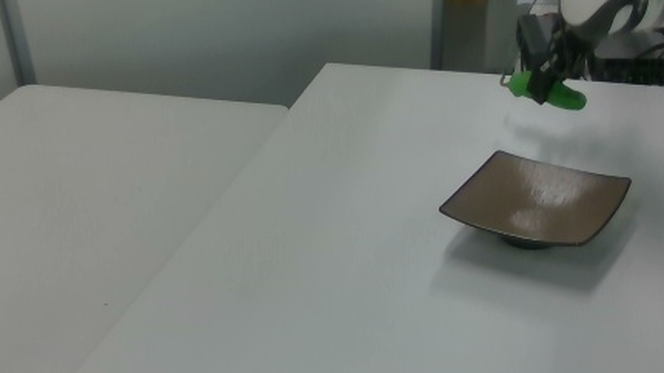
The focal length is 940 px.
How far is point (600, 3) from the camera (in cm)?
121.8
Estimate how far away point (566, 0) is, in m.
1.26
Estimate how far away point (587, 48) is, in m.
1.43
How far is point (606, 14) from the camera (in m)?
1.22
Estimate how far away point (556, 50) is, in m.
1.45
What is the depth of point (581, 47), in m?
1.43
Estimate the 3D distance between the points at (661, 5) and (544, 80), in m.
0.24
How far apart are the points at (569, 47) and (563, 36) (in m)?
0.02
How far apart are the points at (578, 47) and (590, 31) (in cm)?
18.3
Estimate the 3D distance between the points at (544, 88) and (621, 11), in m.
0.28
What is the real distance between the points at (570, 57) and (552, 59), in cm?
3.3
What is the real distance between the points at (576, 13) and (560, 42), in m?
0.20
